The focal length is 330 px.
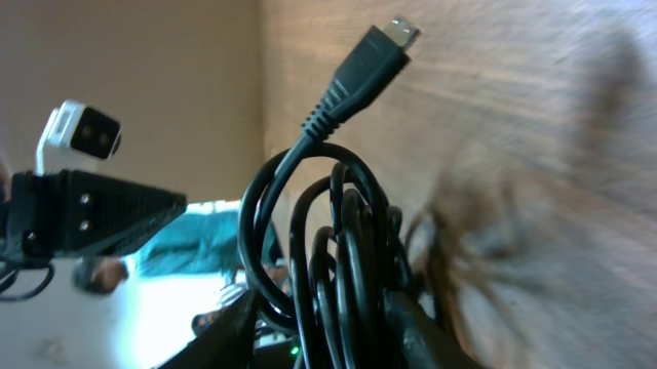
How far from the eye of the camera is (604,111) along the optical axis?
0.296ft

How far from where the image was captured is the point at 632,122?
0.08 meters

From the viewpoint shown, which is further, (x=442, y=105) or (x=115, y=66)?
(x=115, y=66)

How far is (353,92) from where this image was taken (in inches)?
3.66

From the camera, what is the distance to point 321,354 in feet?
0.32

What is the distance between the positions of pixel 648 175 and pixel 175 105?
0.83 meters

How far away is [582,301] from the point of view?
100 mm

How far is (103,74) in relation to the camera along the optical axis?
713mm

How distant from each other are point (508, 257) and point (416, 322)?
7.4 cm

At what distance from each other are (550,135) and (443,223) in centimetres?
6.9

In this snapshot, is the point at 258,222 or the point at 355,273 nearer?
the point at 355,273

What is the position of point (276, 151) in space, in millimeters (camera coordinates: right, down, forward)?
(-96, -64, 662)

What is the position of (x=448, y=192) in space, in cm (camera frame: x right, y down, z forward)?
(5.8, 0.4, 15.8)

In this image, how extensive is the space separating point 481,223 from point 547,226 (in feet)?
0.10

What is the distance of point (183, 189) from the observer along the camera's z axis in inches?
33.65

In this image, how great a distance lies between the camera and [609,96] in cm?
8.9

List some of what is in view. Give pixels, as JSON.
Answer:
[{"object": "cords", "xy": [339, 256]}]

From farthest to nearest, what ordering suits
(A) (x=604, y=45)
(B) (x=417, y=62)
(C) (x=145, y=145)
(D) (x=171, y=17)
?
(C) (x=145, y=145), (D) (x=171, y=17), (B) (x=417, y=62), (A) (x=604, y=45)
